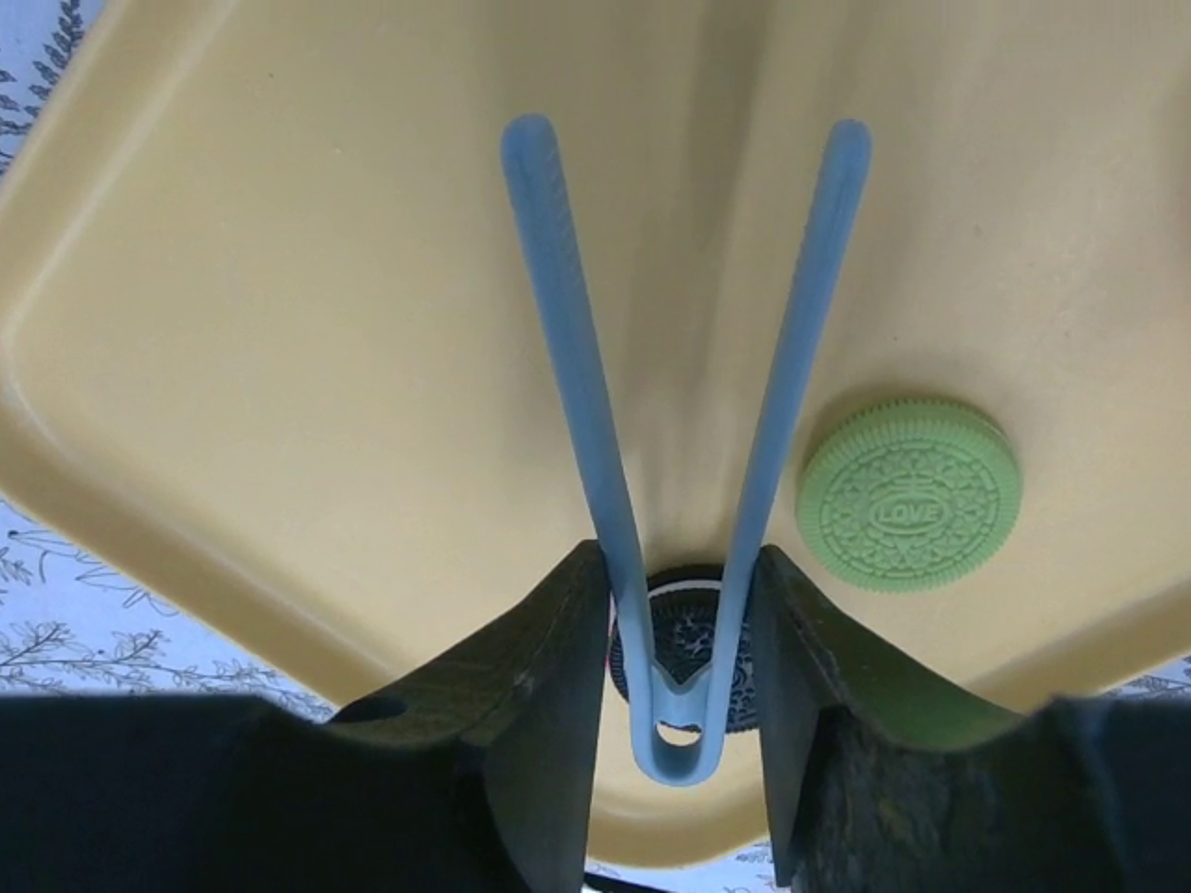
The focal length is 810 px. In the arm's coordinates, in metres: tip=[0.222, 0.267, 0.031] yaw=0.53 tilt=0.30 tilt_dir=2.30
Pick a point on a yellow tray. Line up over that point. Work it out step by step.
Yellow tray: at (233, 363)
Where the gripper would land: (687, 481)
Offset right in the picture ≈ -0.090 m
Offset up in the picture ≈ 0.028 m
Picture right, in the arm's axes = (cos(yaw), sin(yaw)) = (cos(0.53), sin(0.53)) = (0.863, 0.506)
Picture up, in the arm's axes = (-sin(yaw), cos(yaw)) = (-0.506, 0.863)
Move = offset right × picture right + offset up × picture up = -0.090 × (0.863, 0.506) + 0.028 × (-0.506, 0.863) = (-0.092, -0.021) m
Goal = tip + move = (0.222, 0.267) + (-0.092, -0.021) = (0.130, 0.246) m
Length of the move = √((-0.092)² + (-0.021)²) = 0.094 m
Lined up before moving (within 0.02 m)? 0.094 ≥ 0.02, so no
